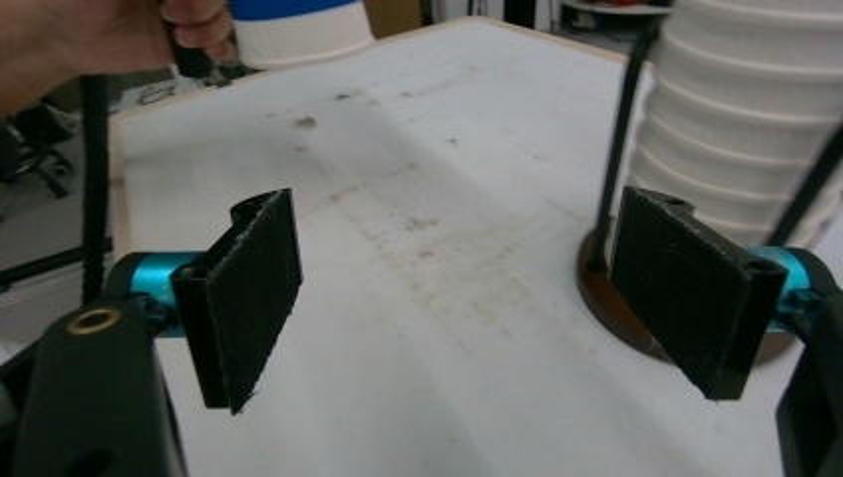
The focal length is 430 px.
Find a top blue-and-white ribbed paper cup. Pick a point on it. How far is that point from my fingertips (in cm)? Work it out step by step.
Where the fingertips would meet: pixel (455, 270), depth ≈ 11.2 cm
Top blue-and-white ribbed paper cup: pixel (291, 30), depth ≈ 21.7 cm
Ahead = object depth − fingertip depth = 21.7 − 11.2 = 10.5 cm
Right of the fingertips ≈ -7.4 cm
Down from the fingertips ≈ -11.3 cm
Distance = √(ahead² + right² + down²) = √(10.5² + (-7.4)² + (-11.3)²) = 17.1 cm
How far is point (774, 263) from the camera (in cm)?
7.0
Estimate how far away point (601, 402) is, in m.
0.186
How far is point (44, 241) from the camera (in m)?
1.526
